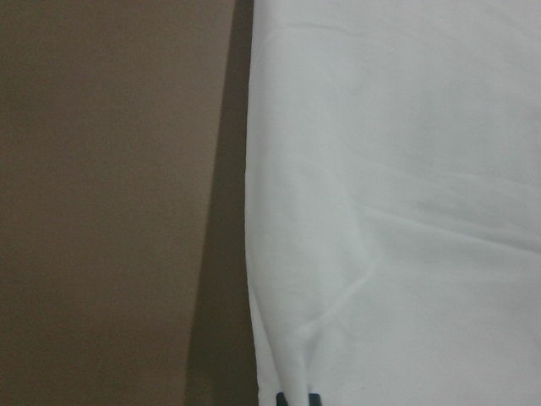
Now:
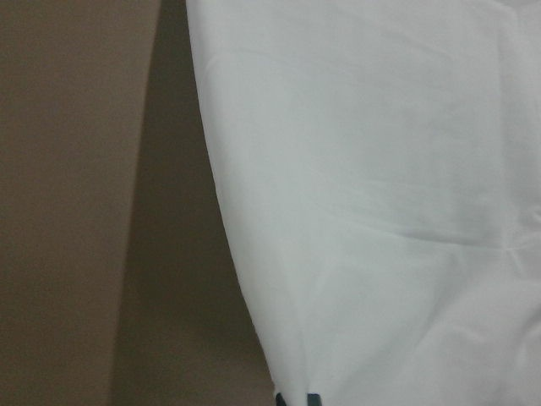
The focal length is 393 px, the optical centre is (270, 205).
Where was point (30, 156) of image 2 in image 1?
[73, 163]
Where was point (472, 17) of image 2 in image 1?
out of view
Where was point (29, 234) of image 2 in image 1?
[69, 261]
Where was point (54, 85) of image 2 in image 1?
[105, 79]
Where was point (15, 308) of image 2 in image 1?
[49, 356]
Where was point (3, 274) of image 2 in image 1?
[36, 312]
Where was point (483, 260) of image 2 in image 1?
out of view
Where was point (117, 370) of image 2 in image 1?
out of view
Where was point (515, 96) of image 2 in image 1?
out of view
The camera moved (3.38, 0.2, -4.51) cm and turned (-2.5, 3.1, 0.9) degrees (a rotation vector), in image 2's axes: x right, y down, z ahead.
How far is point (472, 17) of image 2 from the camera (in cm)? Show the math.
Match in image 1: out of view, so can't triangulate
Estimated depth ≈ 34.9 cm
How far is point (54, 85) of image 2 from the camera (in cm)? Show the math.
Match in image 1: (105, 79)
Lens distortion: small
With the camera's turn undone = (105, 79) rotated by (2.5, -3.1, -0.9) degrees = (74, 59)
Parallax in y = 59 − 85 = -26 px
Pixels from centre = 59 − 205 = -146 px
Depth = (focal length × move down − pixels from centre × move ahead) ÷ parallax = (393 × 0.2 − (-146) × (-4.51)) ÷ (-26) = (78.6 − 658.46) ÷ (-26) = -579.86 ÷ (-26) = 22.3 cm
